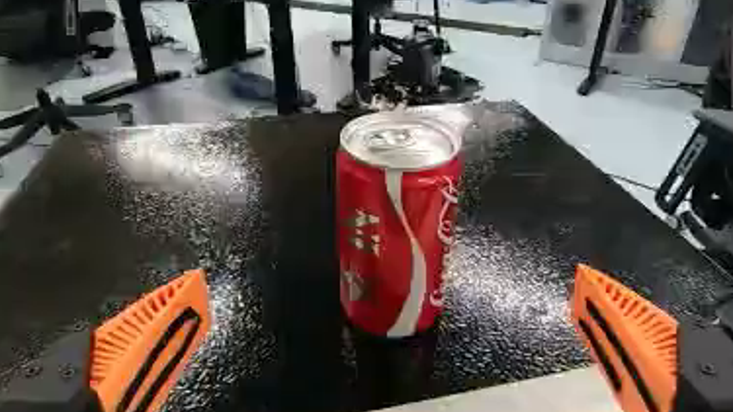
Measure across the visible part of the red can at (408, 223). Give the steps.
Physical span ~ 5.2 cm
Edges: (337, 223), (452, 223)
Span in the image = 452 - 337 = 115 px
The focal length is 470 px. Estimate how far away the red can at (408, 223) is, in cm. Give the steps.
Distance from the camera = focal length * physical span / span in the image = 470 * 5.2 / 115 = 21.3 cm
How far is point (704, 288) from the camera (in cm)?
27.8
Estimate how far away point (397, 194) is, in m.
0.190
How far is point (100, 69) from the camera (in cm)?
295.9
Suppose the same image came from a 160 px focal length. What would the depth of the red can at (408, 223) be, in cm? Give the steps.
Distance from the camera = focal length * physical span / span in the image = 160 * 5.2 / 115 = 7.2 cm
